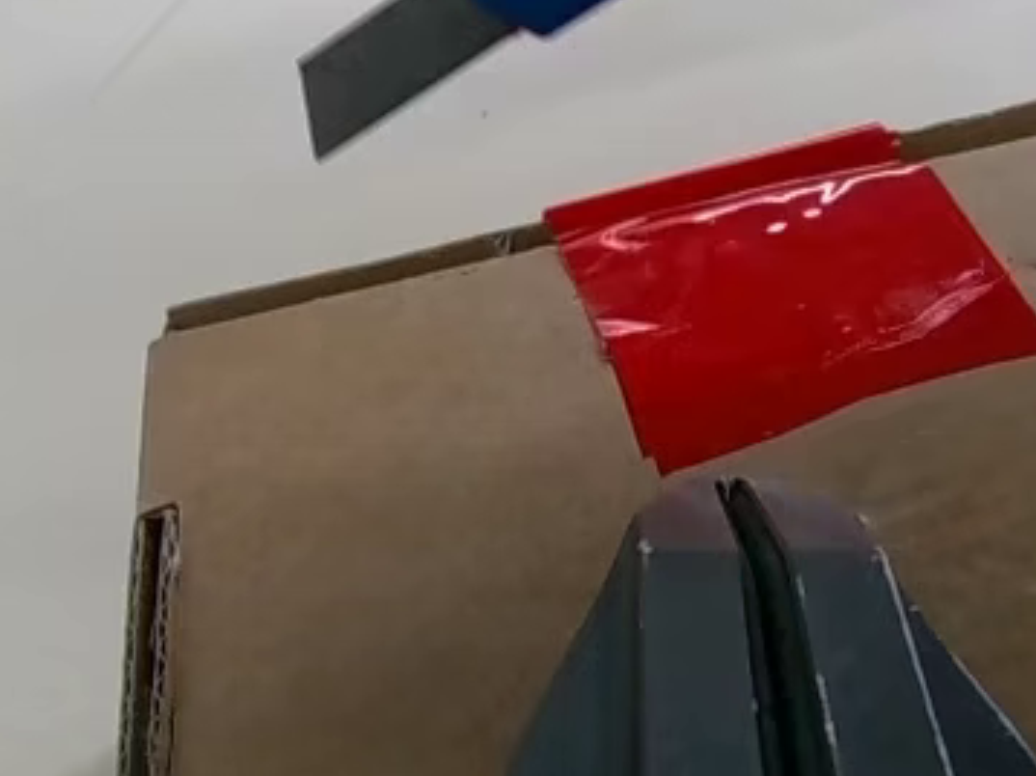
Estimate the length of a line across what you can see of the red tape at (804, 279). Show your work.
True span ~ 4.8 cm
Edge pixels: (599, 345), (974, 225)
Apparent span = sqrt((974 - 599)**2 + (345 - 225)**2) = 394 px
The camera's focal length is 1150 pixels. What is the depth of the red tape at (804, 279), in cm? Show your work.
Distance = focal length * true span / apparent span = 1150 * 4.8 / 394 = 14.0 cm
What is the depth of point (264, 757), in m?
0.102
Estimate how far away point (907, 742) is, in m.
0.063
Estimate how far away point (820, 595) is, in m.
0.070
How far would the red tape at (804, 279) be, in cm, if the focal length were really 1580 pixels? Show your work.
Distance = focal length * true span / apparent span = 1580 * 4.8 / 394 = 19.2 cm
